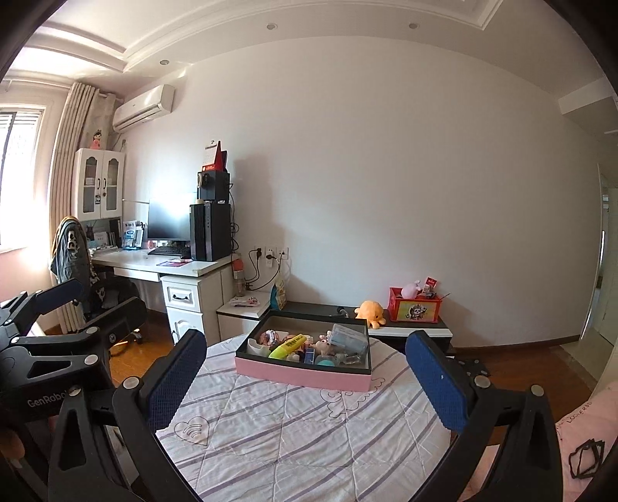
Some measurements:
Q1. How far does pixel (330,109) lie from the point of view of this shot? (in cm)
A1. It's about 144.6 cm away.

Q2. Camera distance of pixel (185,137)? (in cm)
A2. 166.4 cm, roughly.

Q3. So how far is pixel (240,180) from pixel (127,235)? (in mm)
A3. That's roughly 1352 mm.

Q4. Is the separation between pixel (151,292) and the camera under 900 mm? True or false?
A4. false

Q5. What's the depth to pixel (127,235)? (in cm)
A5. Depth: 188.9 cm.

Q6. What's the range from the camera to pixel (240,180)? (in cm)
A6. Roughly 164.8 cm.

